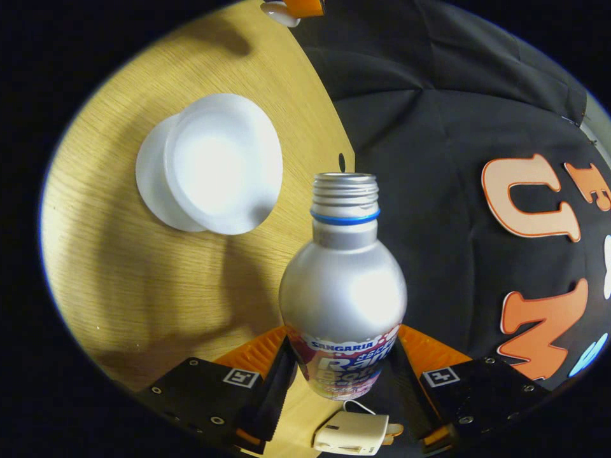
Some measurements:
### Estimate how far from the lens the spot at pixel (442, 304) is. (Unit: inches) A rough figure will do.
13 in.

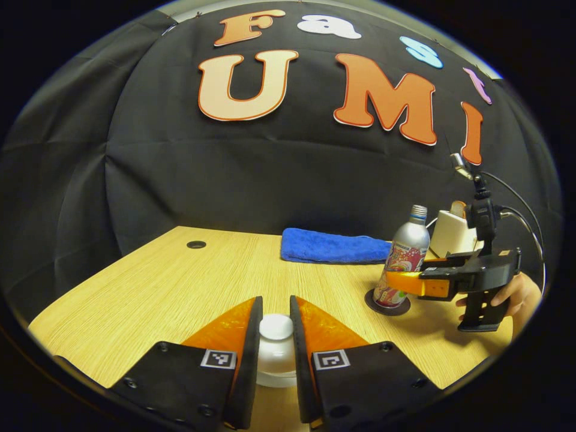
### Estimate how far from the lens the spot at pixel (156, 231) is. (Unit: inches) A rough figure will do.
23 in.

